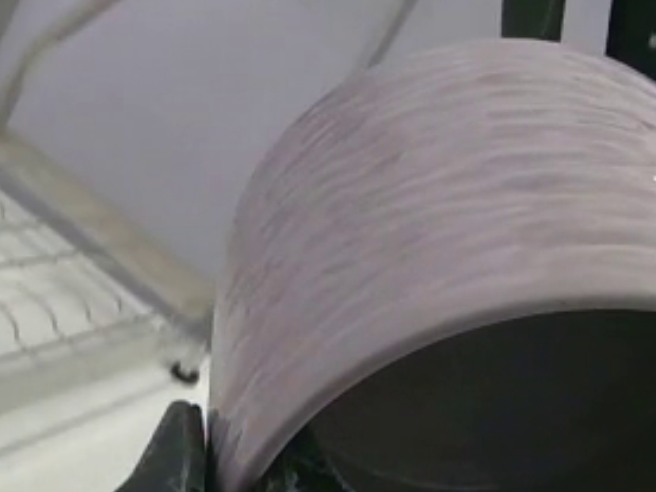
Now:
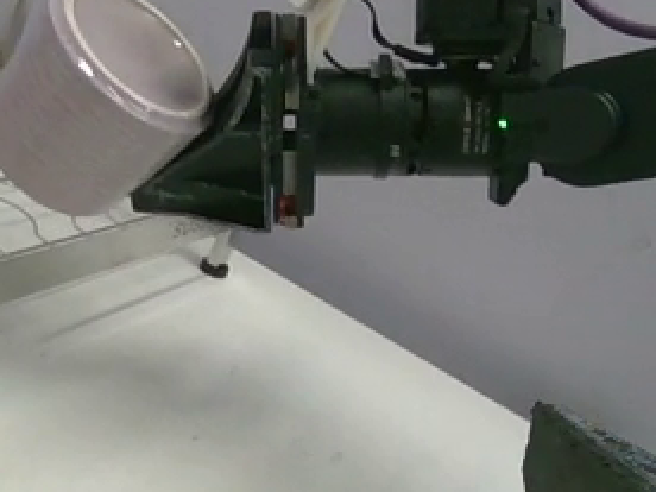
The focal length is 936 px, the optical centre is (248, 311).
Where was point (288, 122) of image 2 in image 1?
hidden
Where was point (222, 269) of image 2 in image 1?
[193, 375]
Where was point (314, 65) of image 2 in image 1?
hidden
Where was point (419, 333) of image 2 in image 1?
hidden
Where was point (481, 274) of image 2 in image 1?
hidden
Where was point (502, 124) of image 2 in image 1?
moved
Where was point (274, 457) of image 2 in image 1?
out of view
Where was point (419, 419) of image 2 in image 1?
out of view
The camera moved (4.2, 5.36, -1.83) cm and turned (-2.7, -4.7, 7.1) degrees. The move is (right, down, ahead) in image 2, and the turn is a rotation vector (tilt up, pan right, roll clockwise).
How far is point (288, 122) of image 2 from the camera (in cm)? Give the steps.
Match in image 1: hidden, so can't triangulate
Depth by eye ≈ 46.9 cm
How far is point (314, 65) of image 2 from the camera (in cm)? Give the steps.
Match in image 1: hidden, so can't triangulate
Depth by eye ≈ 45.6 cm
